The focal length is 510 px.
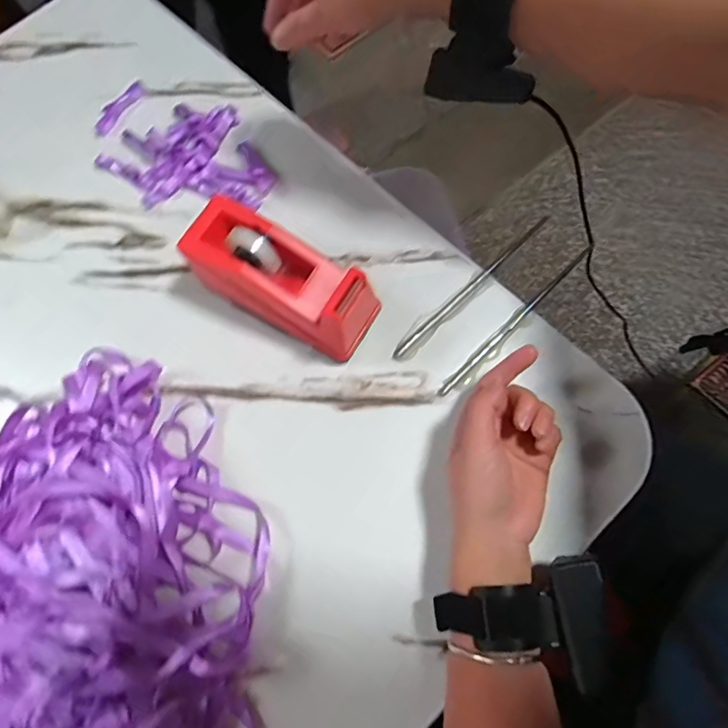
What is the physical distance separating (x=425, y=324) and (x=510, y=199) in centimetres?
97.5

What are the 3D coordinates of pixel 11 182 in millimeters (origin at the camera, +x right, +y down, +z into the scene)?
(-351, -181, 509)

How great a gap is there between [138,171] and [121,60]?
176 mm

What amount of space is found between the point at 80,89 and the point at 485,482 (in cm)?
59.3

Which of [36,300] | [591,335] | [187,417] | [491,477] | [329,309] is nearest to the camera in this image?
[491,477]

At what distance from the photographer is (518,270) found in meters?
1.226

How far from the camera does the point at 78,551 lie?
1.096ft

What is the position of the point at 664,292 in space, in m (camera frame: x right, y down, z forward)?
(0.678, -0.161, 1.151)

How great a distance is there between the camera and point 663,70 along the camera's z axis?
0.294 m

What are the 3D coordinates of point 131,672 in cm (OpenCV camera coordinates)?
(-14.4, 19.2, 31.7)

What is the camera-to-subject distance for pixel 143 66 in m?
0.570

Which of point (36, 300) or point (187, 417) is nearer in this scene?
point (187, 417)

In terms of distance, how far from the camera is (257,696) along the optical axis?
0.343m

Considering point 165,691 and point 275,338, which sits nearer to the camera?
point 165,691

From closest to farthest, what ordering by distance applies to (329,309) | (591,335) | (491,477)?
1. (491,477)
2. (329,309)
3. (591,335)

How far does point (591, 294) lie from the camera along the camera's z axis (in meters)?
1.159

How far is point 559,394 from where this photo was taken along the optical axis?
0.395 metres

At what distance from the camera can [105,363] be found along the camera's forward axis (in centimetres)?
40.8

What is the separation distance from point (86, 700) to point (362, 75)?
133.9 cm

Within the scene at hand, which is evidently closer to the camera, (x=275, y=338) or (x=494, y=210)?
(x=275, y=338)

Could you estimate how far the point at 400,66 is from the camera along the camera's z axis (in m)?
1.211

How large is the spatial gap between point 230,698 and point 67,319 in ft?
1.110

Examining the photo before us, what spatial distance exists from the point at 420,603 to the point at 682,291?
3.587ft
